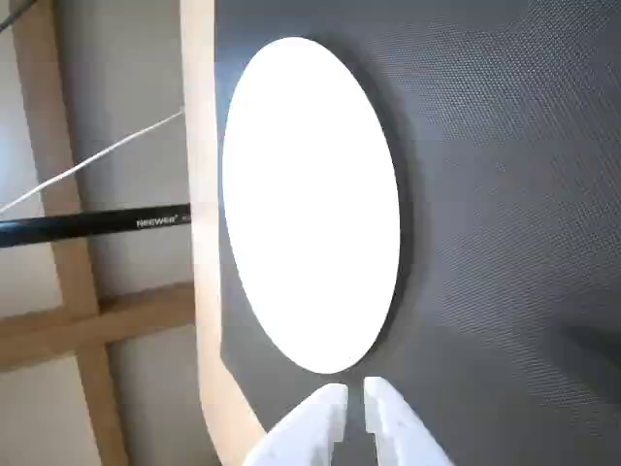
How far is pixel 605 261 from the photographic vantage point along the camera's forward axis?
0.12 metres

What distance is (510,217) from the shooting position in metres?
0.14

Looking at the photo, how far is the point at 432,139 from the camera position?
158mm

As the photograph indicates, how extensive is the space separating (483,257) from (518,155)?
3.3 cm

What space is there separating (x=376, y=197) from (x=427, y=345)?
0.05 metres

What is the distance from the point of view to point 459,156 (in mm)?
151

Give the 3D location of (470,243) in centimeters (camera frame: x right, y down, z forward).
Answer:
(3.6, 0.4, 15.5)

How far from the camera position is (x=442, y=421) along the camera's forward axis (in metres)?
0.18

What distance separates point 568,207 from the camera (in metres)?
0.13

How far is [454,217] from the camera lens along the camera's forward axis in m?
0.16

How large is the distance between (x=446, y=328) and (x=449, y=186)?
0.05 m

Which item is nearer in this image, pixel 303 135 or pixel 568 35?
pixel 568 35

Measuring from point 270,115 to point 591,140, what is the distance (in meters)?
0.15

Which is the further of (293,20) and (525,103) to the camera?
(293,20)

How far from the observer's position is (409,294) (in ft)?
0.59

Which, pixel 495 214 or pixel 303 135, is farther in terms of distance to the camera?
pixel 303 135

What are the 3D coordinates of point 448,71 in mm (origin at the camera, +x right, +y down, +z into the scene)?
(29, -46, 147)
